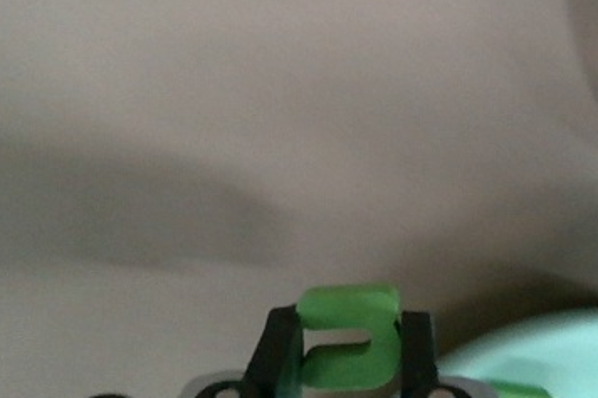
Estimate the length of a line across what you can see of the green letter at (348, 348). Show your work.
True span: about 2.6 cm
Edge pixels: (348, 286), (348, 390)
Apparent span = 390 - 286 = 104 px
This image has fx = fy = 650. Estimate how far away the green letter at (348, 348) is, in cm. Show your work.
Depth = focal length * true span / apparent span = 650 * 2.6 / 104 = 16.2 cm
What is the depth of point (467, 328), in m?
0.25
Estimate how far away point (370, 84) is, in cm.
20.4
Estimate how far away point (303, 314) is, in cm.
15.9
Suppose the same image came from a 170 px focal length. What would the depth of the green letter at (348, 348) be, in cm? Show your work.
Depth = focal length * true span / apparent span = 170 * 2.6 / 104 = 4.2 cm
